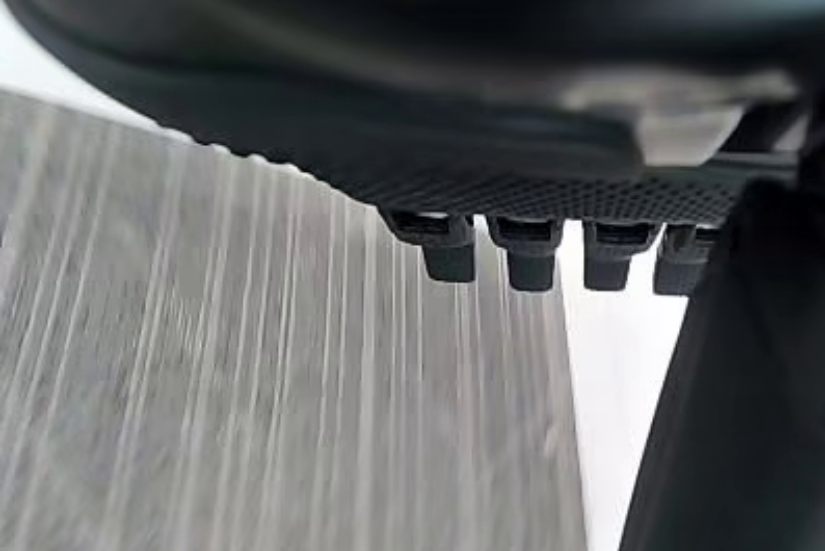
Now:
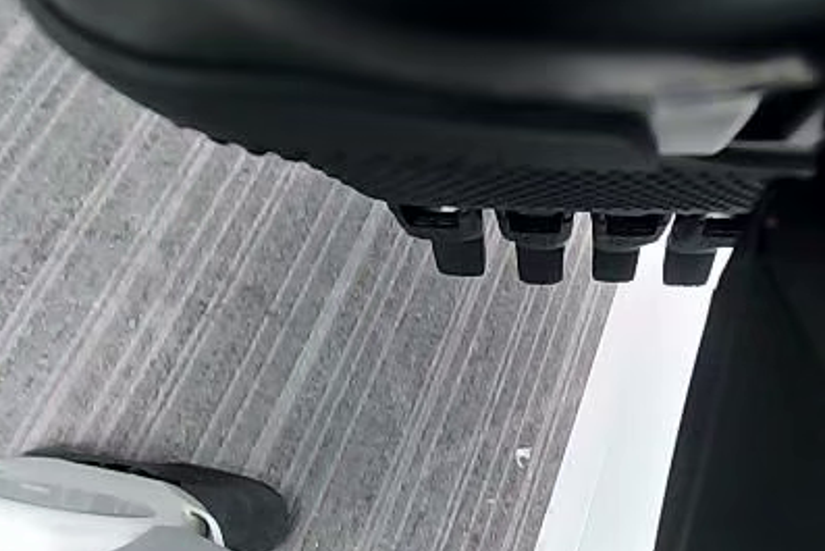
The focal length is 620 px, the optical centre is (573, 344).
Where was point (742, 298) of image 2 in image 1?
on the gripper
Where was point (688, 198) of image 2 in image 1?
on the gripper
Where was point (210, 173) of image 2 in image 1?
[241, 297]
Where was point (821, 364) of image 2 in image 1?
on the gripper
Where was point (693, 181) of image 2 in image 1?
on the gripper
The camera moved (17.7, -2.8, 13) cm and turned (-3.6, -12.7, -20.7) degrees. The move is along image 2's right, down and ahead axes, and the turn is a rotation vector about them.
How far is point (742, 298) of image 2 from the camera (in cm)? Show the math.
Match in image 1: it moves with the camera, so can't triangulate
Depth ~ 6.0 cm
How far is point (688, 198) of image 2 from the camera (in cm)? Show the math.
Match in image 1: it moves with the camera, so can't triangulate
Depth ~ 7.7 cm
